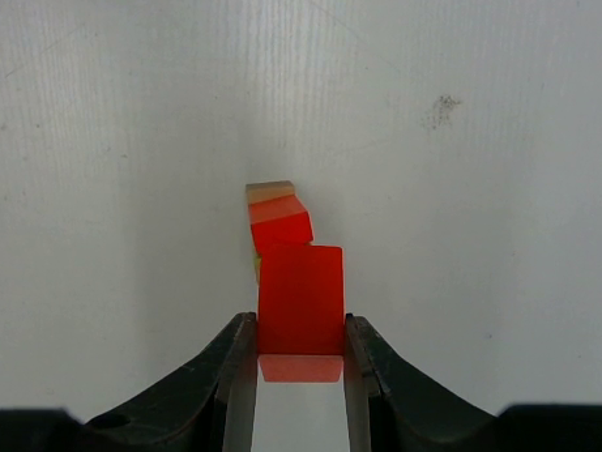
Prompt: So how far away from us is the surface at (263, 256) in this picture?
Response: Around 153 mm.

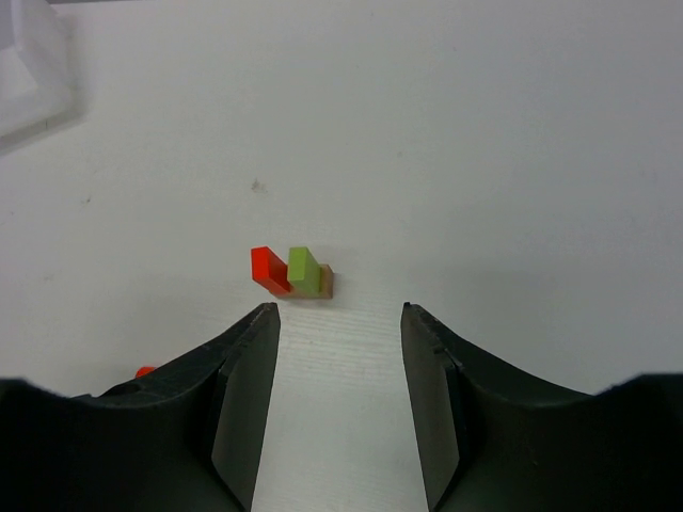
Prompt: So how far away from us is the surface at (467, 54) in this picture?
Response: Around 416 mm.

